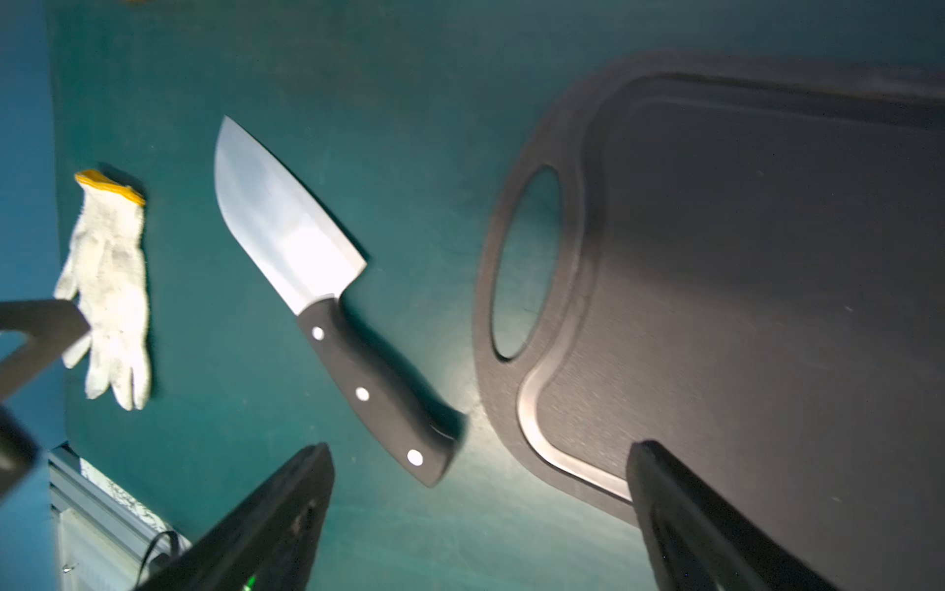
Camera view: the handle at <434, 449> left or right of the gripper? left
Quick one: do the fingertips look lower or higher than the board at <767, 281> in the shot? lower
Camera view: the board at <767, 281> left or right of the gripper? right
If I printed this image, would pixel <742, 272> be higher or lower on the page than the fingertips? higher
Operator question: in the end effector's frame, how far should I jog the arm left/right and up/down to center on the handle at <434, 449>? left: 25 mm / down: 70 mm
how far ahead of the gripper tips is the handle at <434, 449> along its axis about 67 mm
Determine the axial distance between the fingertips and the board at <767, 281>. about 65 mm
